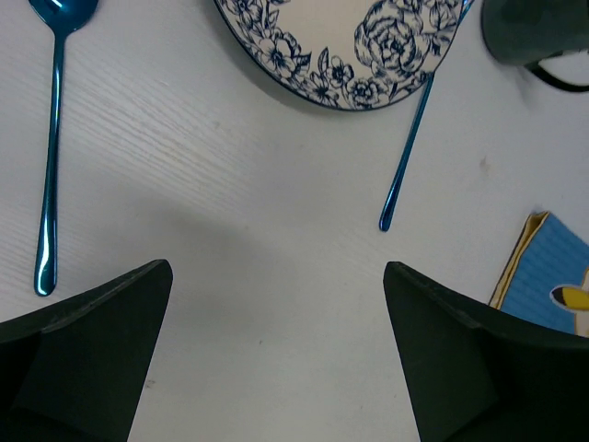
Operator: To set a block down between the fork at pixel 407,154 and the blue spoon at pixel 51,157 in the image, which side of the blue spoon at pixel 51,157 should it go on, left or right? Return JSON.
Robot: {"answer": "right"}
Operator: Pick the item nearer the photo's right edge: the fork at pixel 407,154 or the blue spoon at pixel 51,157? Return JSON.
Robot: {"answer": "the fork"}
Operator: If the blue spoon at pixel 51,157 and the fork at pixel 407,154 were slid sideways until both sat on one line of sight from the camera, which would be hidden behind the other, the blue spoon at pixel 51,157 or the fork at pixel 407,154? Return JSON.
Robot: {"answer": "the fork"}
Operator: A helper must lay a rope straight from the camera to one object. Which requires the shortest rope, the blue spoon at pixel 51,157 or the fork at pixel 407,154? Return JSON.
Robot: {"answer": "the blue spoon"}
